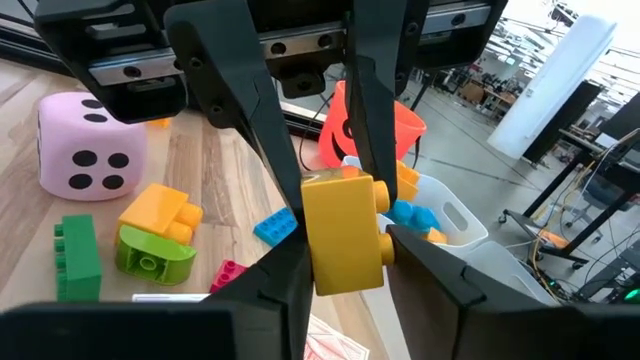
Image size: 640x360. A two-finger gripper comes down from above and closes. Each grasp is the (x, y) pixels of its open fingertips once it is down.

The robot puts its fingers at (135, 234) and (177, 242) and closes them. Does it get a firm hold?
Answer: No

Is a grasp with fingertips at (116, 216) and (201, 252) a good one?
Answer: Yes

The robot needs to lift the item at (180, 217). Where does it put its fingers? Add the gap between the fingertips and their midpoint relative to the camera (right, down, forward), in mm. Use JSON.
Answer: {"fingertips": [[103, 230], [204, 245]], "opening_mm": 85, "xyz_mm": [-151, 53, 299]}

